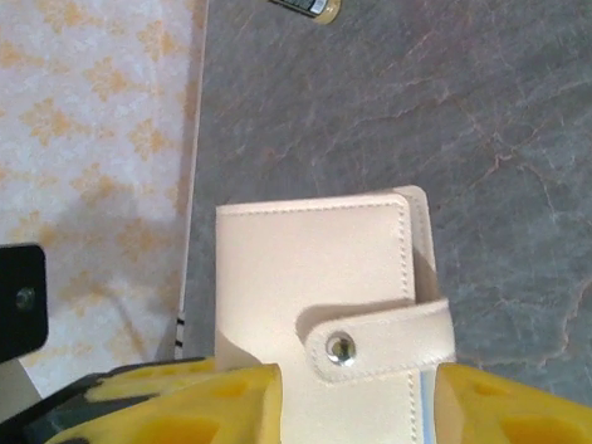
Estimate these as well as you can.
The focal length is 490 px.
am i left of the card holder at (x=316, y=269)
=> no
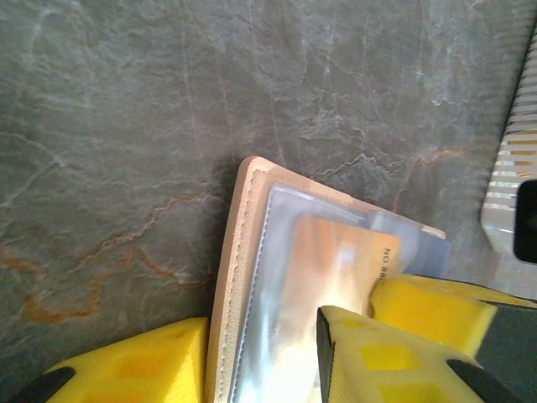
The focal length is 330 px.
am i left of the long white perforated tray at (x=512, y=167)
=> yes
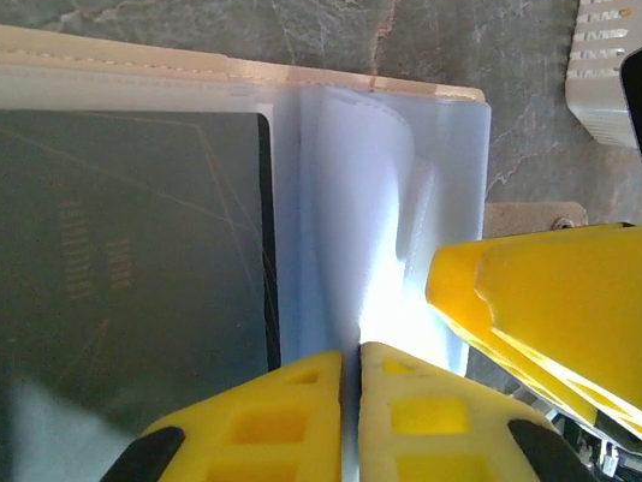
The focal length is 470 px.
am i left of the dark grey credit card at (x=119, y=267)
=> no
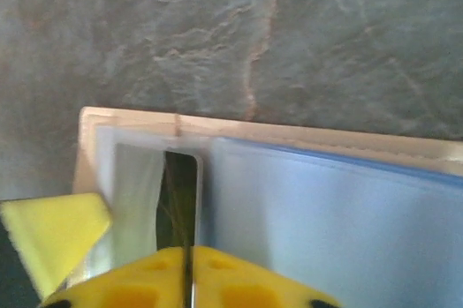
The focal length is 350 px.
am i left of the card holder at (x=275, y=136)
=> yes
